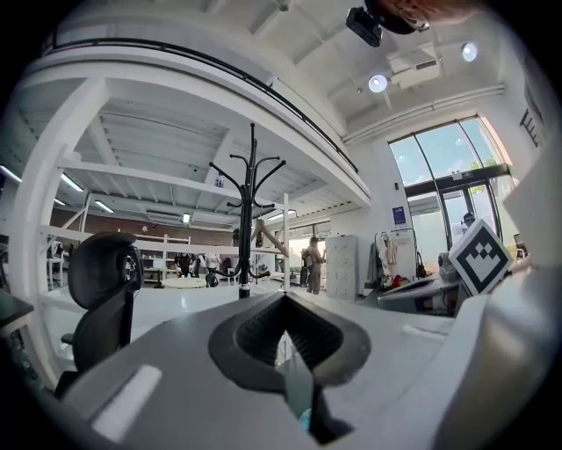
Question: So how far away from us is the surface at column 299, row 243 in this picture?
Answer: 17.7 feet

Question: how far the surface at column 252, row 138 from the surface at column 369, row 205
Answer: 12.2 feet

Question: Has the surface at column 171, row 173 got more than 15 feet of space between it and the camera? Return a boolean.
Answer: False

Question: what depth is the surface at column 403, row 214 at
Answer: 9.0 feet

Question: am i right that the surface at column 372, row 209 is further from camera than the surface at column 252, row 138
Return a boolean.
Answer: True

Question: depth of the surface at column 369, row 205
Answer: 10.8 feet

